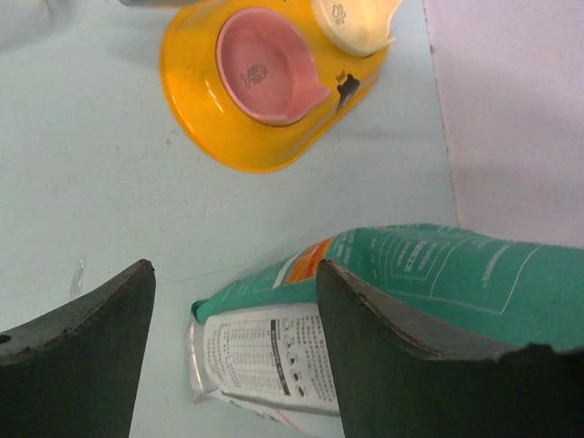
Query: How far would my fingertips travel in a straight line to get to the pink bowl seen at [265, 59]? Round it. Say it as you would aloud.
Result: fourteen inches
